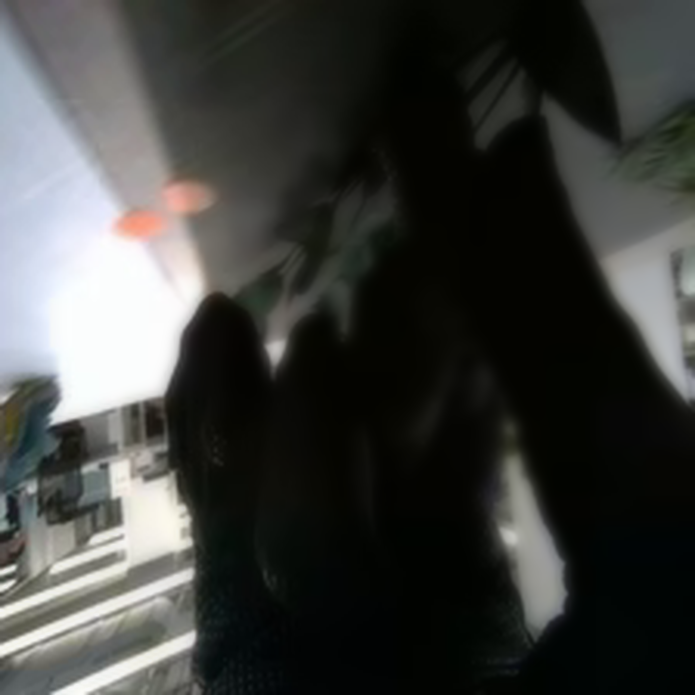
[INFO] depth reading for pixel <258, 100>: 8.0 centimetres
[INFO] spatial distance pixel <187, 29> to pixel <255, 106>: 2.0 centimetres
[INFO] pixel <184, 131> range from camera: 8.2 centimetres
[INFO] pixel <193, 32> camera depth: 6.4 centimetres
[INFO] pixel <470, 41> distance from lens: 8.0 centimetres
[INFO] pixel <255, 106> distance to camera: 8.1 centimetres
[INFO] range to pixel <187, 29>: 6.3 centimetres
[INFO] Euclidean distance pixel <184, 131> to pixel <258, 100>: 1.8 centimetres
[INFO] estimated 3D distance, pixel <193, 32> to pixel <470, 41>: 5.9 centimetres
